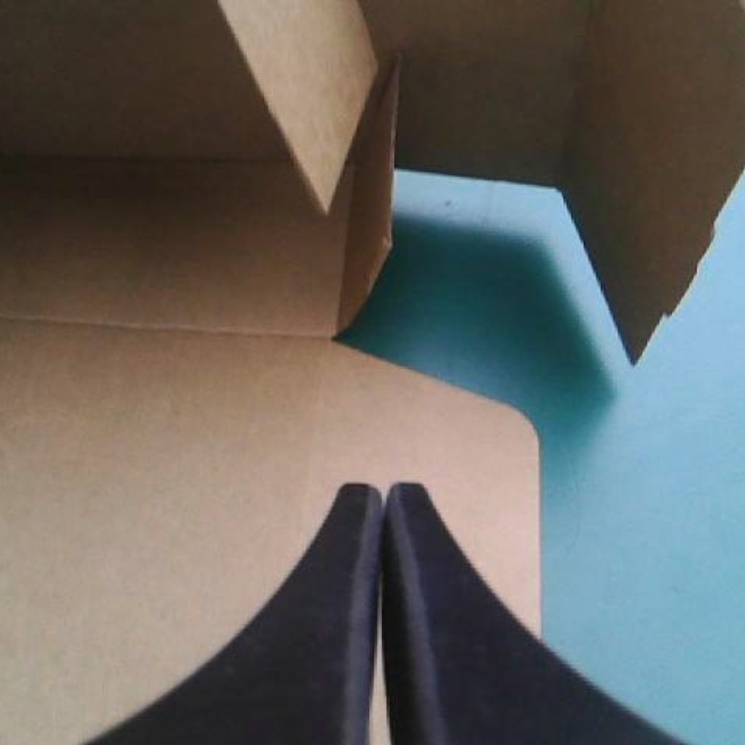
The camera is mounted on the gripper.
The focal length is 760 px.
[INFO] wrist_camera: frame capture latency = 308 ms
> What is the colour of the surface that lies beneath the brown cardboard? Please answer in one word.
Teal
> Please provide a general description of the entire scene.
The view shows brown cardboard with several flaps and folded panels, resting on a blue-green surface. Two dark gripper fingers extend into the view from the bottom edge. One of the cardboard panels casts a shadow on the surface.
> How far must I push the gripper forward so the fingertips line up with the point at <112, 514>?
16.7 cm
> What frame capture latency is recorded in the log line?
308 ms
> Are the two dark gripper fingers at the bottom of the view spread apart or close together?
The two gripper fingers are close together, with their tips nearly touching.
